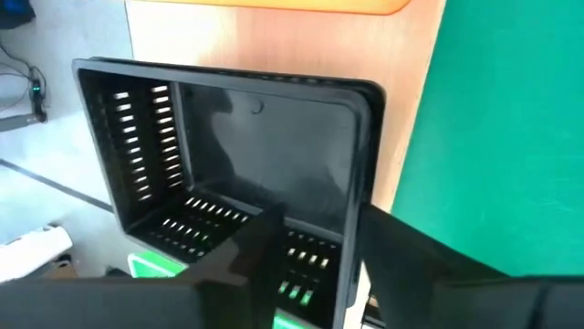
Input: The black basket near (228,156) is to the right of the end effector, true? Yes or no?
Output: No.
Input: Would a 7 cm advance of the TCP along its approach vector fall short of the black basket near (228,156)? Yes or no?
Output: Yes.
